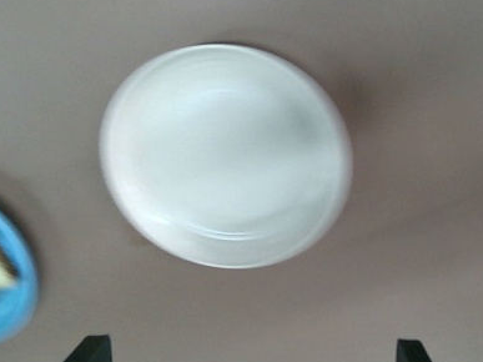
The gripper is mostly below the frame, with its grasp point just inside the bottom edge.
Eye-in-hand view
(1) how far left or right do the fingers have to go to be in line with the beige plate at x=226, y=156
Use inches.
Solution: 1.6 inches left
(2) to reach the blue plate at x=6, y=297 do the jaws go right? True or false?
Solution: false
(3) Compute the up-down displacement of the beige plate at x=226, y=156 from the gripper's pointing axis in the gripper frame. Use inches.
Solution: 1.8 inches up
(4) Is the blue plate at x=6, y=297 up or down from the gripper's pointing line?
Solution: down
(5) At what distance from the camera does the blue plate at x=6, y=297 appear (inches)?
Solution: 18.9 inches
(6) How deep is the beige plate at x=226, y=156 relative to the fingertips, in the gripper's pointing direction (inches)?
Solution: 10.1 inches
